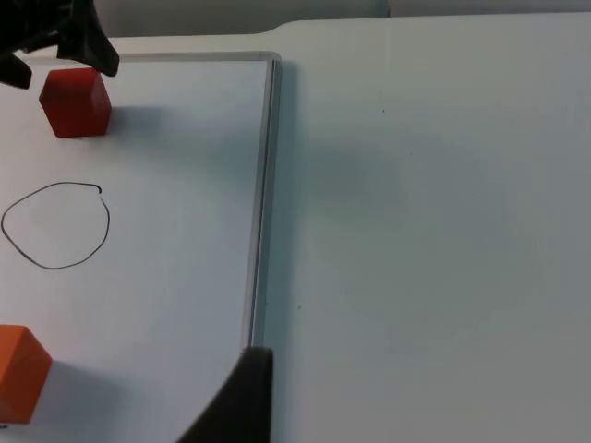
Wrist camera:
Input: Is the red cube @ [75, 101] more than 15 cm in width?
Output: nope
Input: On the image's horizontal axis, does the orange cube @ [25, 364] fall left or right of the board @ [154, 207]?
Output: left
Input: Judging by the image, which way, down or up, should the red cube @ [75, 101] go to reach the orange cube @ [25, 364]?
Output: down
Input: Image question: is the red cube @ [75, 101] up or down from the board @ [154, 207]?
Output: up
